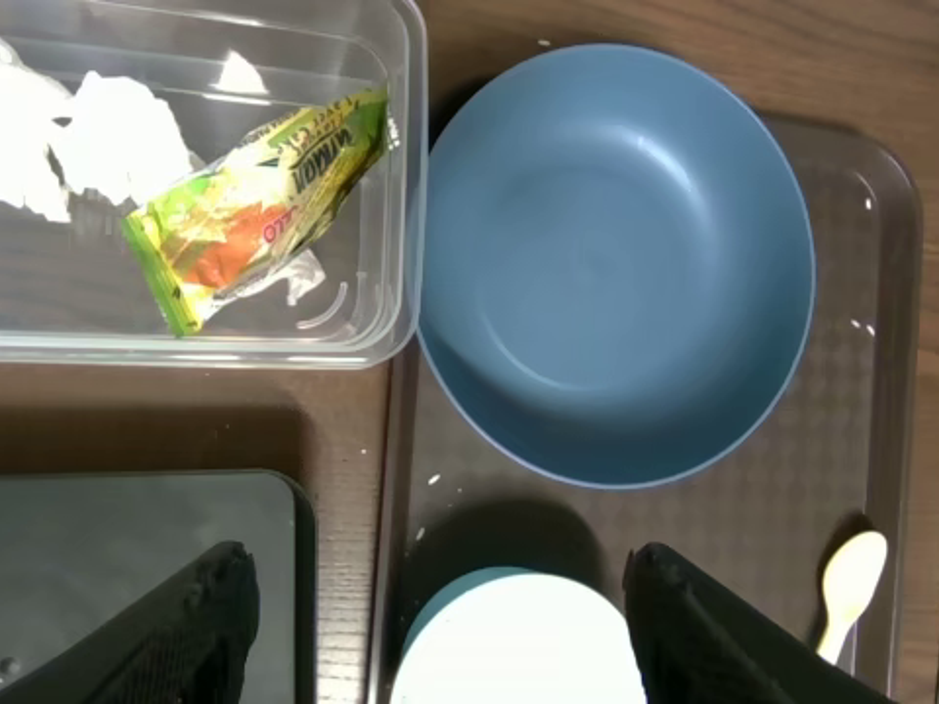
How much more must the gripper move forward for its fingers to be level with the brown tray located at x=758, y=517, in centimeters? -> 21.1 cm
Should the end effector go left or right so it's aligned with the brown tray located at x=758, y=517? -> Right
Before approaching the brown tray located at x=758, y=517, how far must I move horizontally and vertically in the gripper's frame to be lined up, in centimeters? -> 18.1 cm right, 16.9 cm down
